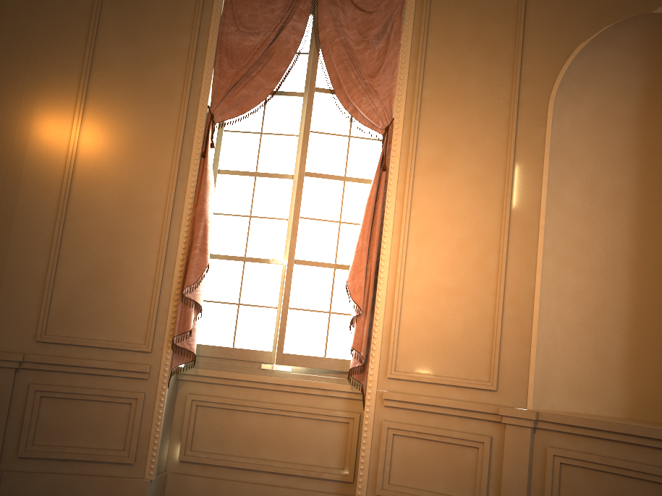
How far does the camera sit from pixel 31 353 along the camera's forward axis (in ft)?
13.6

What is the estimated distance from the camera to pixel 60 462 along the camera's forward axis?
4.10m

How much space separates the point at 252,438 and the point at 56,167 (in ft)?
7.24

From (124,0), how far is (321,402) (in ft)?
10.1

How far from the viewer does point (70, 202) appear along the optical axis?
432 centimetres

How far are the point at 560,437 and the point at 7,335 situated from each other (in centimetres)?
336

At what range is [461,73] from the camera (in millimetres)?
4178

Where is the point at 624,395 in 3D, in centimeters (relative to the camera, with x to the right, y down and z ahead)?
(170, 86, 361)

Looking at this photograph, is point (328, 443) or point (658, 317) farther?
point (328, 443)

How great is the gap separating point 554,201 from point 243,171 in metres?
2.19

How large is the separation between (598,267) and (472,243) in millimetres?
773

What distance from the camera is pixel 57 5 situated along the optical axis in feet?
14.6

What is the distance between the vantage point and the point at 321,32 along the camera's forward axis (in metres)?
4.59

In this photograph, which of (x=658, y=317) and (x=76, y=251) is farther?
(x=76, y=251)

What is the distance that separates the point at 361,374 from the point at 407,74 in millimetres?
2031

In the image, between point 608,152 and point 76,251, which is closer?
point 608,152

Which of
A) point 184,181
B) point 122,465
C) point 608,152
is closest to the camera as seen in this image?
point 608,152

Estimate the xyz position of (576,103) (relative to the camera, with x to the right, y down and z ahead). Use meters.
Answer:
(1.52, -0.90, 3.90)

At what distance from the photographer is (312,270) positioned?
14.5 ft

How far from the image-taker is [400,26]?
4.44m

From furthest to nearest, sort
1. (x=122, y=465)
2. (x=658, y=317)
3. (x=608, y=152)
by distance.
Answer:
(x=122, y=465), (x=608, y=152), (x=658, y=317)

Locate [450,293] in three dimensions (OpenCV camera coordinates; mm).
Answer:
(738, 280, 3925)

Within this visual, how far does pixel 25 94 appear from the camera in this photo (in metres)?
4.31
